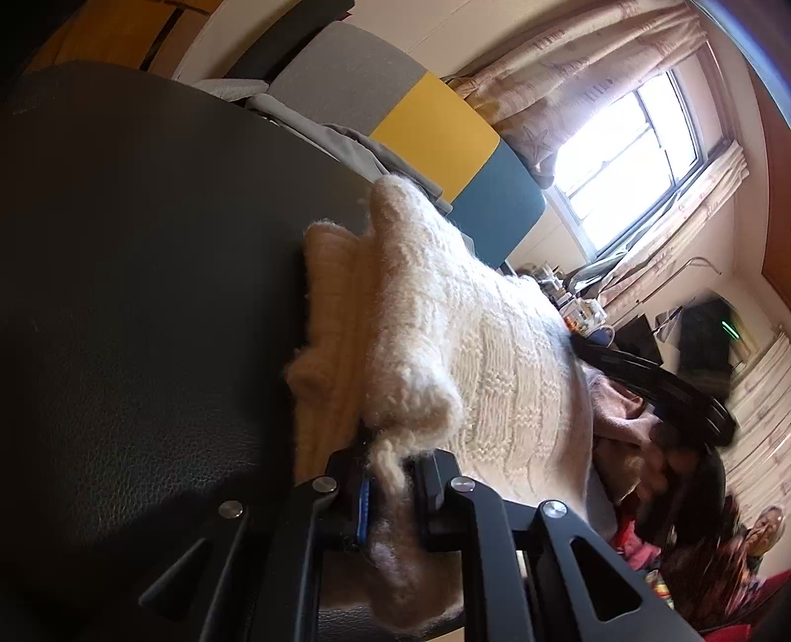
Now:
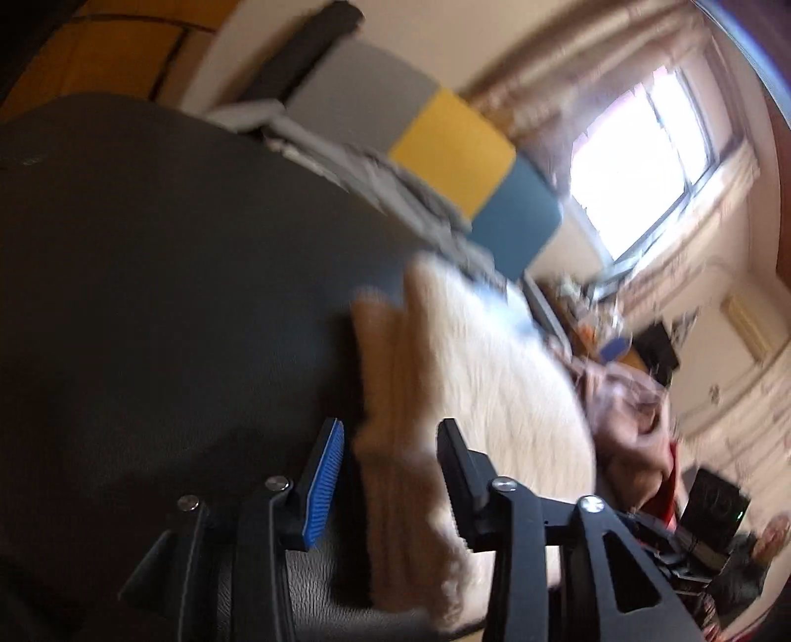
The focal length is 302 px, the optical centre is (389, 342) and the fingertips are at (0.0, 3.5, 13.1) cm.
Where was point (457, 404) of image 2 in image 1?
[428, 320]
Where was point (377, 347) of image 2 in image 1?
[330, 270]
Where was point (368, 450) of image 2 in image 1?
[306, 379]
